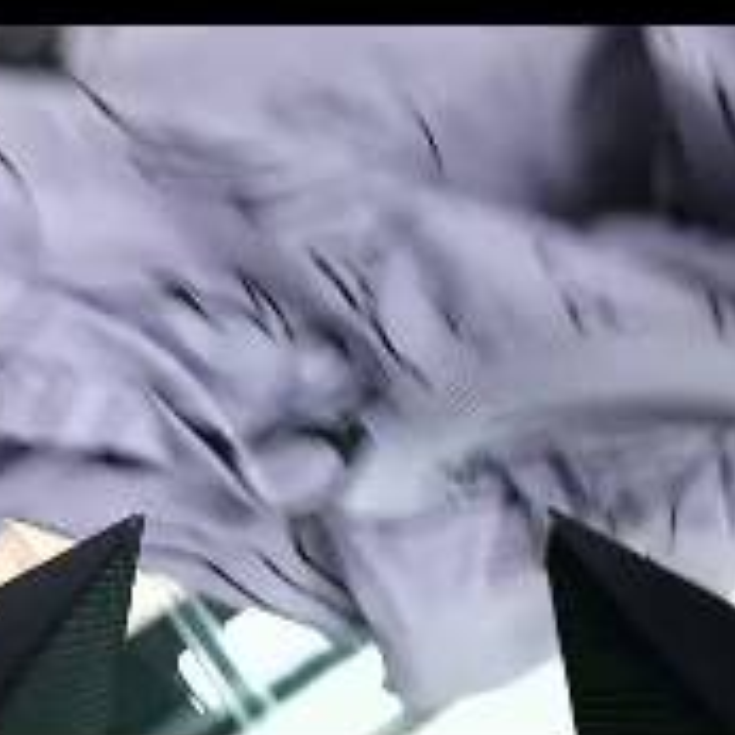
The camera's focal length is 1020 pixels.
Q1. how far away is the spot at pixel (299, 690) from the camera in this shot
Answer in inches.
A1. ~14.8 inches

Q2. How far does the spot at pixel (87, 78) lie from the point of view of this shot? Answer in inches.
A2. ~12.2 inches

Q3. Say the depth of the spot at pixel (31, 291). Answer in inches.
A3. ~12.3 inches

Q4. Estimate depth: the spot at pixel (269, 486). Answer in inches.
A4. ~13.7 inches

Q5. Depth estimate for the spot at pixel (125, 482), please. Answer in inches.
A5. ~13.1 inches

Q6. Looking at this photo, what's the depth of the spot at pixel (44, 503)? Answer in inches.
A6. ~12.6 inches

